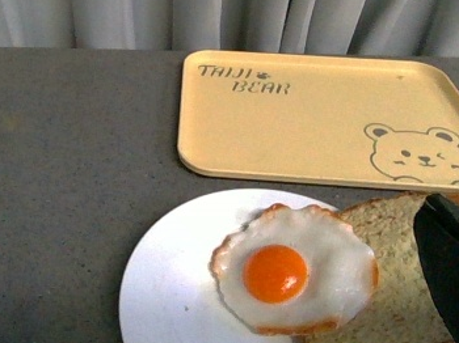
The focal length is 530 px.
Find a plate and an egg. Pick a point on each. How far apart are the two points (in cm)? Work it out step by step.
Plate: at (181, 313), depth ≈ 35.2 cm
Egg: at (293, 271), depth ≈ 33.0 cm
Offset across the image ≈ 7.8 cm
Depth offset = 35.2 − 33.0 = 2.2 cm
Total distance = √(offset across the image² + depth offset²) = √(7.8² + 2.2²) = 8.1 cm
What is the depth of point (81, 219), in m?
0.431
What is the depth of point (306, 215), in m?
0.360
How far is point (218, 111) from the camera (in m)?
0.571
